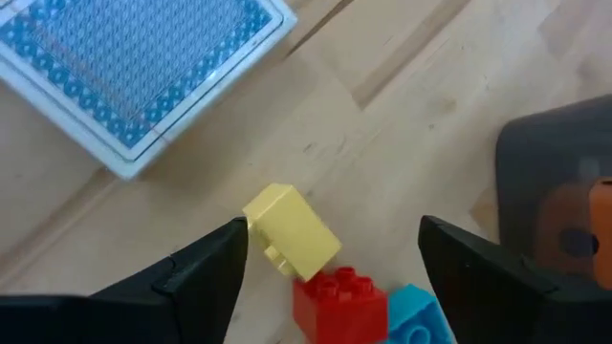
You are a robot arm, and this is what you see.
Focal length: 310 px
Putting the yellow block located at (x=300, y=244) and the small blue block located at (x=417, y=320) in a lunchbox without changing their sideways order in the image, on which side does the small blue block located at (x=417, y=320) end up: left or right?
right
Numbering them 1 and 2 from the right in this photo, which gets number 1, the small blue block located at (x=417, y=320) or the yellow block located at (x=300, y=244)?
the small blue block
